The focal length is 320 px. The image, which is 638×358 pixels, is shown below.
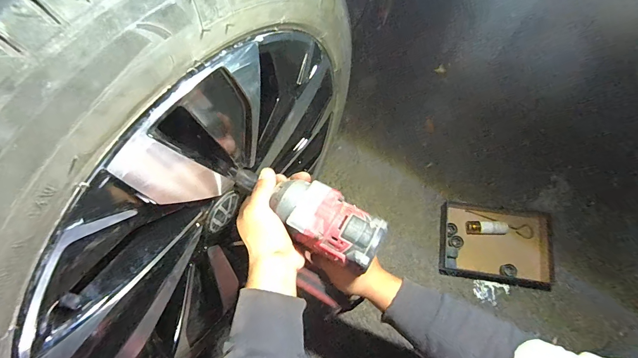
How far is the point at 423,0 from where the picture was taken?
0.710m

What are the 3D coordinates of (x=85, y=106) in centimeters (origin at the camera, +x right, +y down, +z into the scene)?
(-11.7, -3.6, 15.8)

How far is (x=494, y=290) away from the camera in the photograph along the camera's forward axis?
677 mm

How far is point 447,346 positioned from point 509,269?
1.244ft

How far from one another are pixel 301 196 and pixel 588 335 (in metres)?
0.679

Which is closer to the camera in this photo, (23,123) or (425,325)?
(23,123)

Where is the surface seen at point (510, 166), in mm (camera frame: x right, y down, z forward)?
(468, -32, 776)

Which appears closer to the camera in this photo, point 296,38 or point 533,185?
point 296,38

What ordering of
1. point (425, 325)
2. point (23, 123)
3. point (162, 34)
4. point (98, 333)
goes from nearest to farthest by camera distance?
point (23, 123) < point (162, 34) < point (98, 333) < point (425, 325)

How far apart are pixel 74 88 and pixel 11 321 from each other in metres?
0.145

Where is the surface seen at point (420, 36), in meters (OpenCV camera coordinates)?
(0.243, -0.341, 0.760)

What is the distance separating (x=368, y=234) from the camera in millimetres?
353

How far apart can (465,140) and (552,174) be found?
0.668 feet

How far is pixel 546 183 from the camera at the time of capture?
744 millimetres

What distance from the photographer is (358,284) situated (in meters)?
0.418

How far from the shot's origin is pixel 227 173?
386 mm

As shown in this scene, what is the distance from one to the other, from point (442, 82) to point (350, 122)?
0.851ft

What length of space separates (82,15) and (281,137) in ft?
0.943

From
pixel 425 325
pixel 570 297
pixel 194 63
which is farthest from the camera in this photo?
pixel 570 297

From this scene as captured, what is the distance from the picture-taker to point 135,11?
0.163m

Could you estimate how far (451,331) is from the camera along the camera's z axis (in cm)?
39.1

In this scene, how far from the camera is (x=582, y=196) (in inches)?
28.01

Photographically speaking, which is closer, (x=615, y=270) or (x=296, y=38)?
(x=296, y=38)
